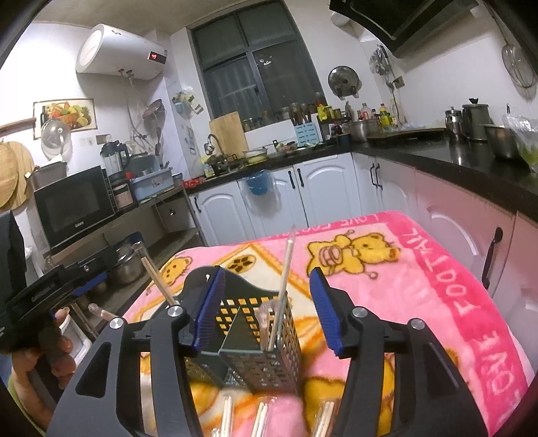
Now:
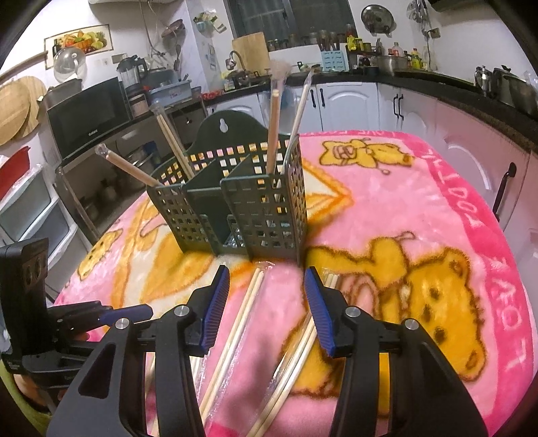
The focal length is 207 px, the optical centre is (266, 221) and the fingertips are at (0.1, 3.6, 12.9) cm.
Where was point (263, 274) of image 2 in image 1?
[267, 407]
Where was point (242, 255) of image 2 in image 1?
[245, 390]
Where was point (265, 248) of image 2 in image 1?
[265, 386]
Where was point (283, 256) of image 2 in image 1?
[283, 390]
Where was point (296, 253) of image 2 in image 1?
[294, 389]
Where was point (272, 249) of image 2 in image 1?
[272, 387]
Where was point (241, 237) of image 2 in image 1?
[241, 379]
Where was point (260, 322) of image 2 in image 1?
out of view
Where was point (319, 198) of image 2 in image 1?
[311, 321]
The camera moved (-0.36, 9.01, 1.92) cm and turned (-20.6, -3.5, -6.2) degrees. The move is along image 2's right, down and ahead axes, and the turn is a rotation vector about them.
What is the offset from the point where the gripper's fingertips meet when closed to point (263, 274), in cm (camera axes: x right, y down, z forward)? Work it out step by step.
In image 1: (267, 407)
Lens distortion: too large to triangulate
Depth by eye: about 22.3 cm
Right of the camera: about -0.4 cm
Down from the camera: about 5.9 cm
From the fingertips = (right, down, depth) - fingertips = (-0.4, 5.9, 22.3) - (0.1, 3.6, 12.9) = (-0.5, 2.3, 9.4) cm
If I closed now, would that point be between the fingertips? no
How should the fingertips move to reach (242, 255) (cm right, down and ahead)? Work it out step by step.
In image 1: (245, 390)
Lens distortion: too large to triangulate
Depth by eye: about 25.2 cm
Right of the camera: about -3.0 cm
Down from the camera: about 4.3 cm
From the fingertips = (right, down, depth) - fingertips = (-3.0, 4.3, 25.2) - (0.1, 3.6, 12.9) = (-3.1, 0.7, 12.3) cm
If I closed now, would that point be between the fingertips? no
